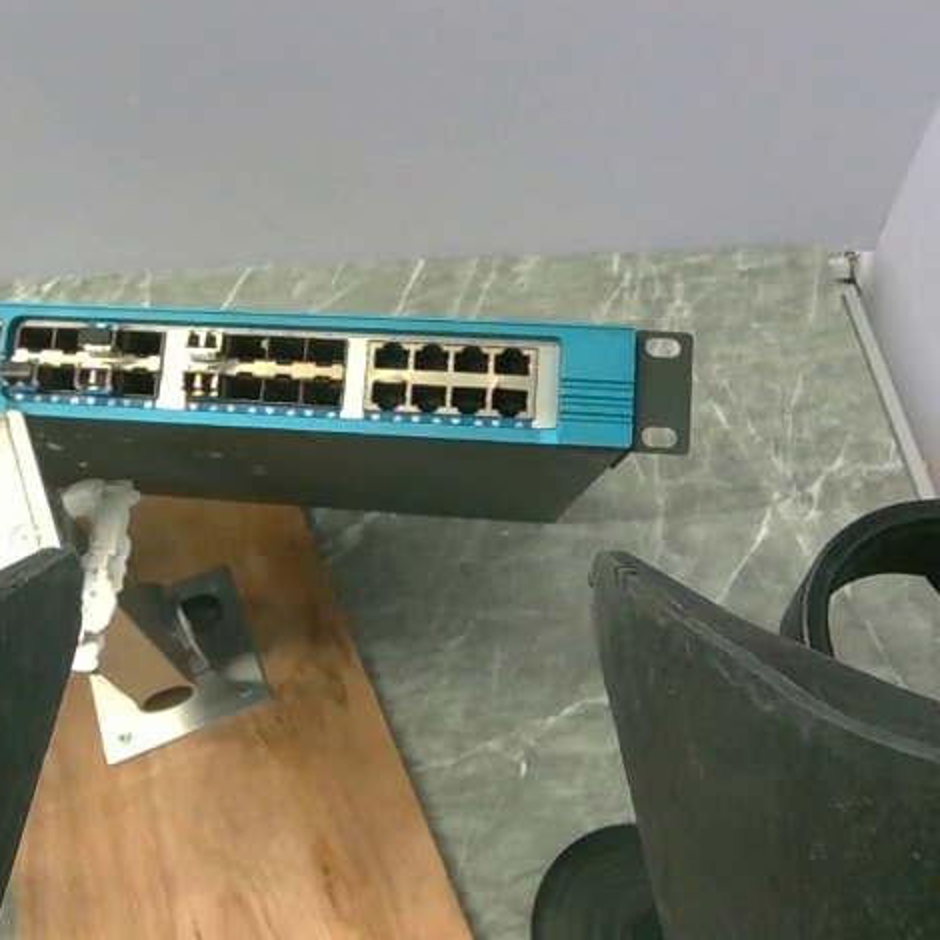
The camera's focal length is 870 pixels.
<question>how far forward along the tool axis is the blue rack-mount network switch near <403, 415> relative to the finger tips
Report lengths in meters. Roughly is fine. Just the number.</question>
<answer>0.13</answer>
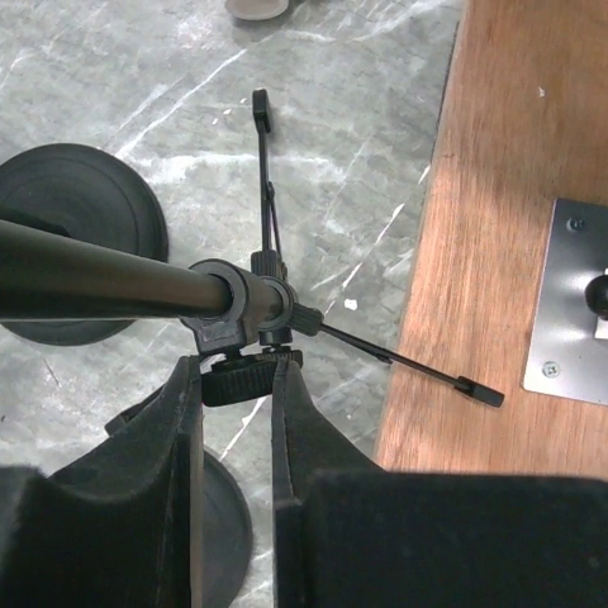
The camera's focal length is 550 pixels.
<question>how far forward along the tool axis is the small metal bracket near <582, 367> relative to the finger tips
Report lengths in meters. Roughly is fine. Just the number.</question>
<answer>0.07</answer>
